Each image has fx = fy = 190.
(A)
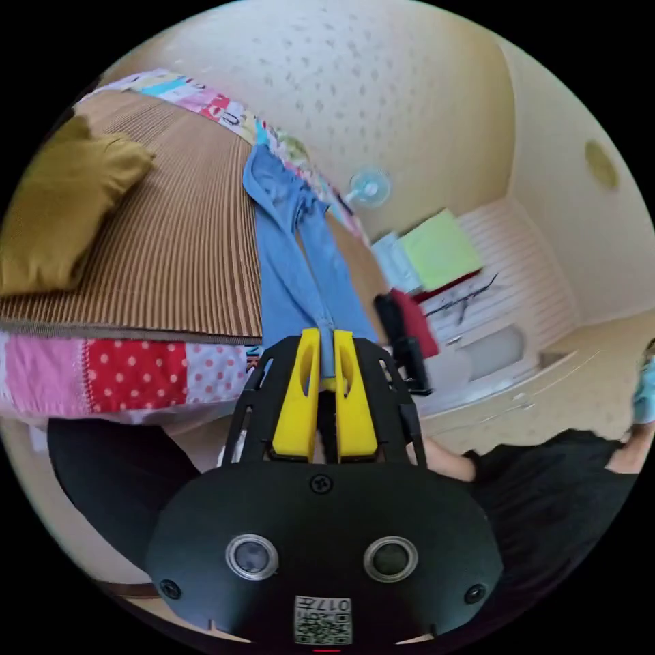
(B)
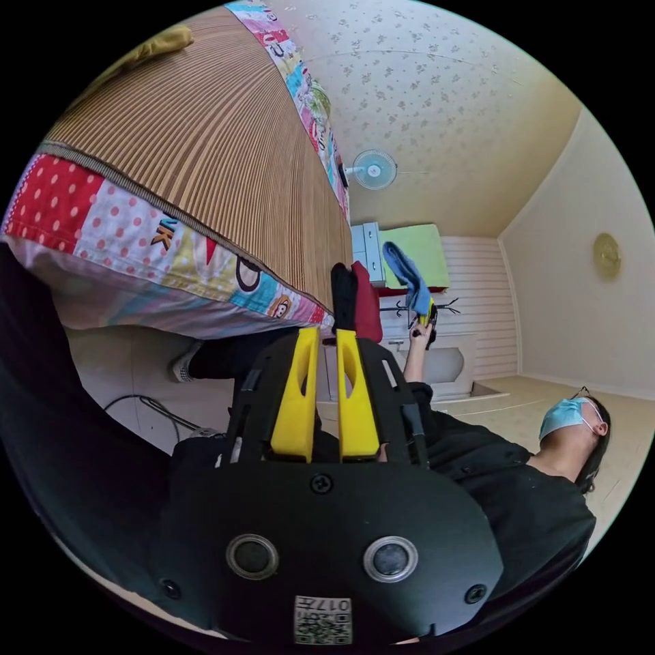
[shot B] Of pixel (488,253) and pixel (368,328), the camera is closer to pixel (368,328).
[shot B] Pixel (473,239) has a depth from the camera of 2.2 m.
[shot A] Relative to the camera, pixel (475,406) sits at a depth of 1.3 m.
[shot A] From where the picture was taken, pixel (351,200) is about 1.4 m away.
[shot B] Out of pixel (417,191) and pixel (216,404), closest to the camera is pixel (216,404).
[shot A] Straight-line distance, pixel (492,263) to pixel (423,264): 1.0 m.
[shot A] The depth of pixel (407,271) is 2.1 m.
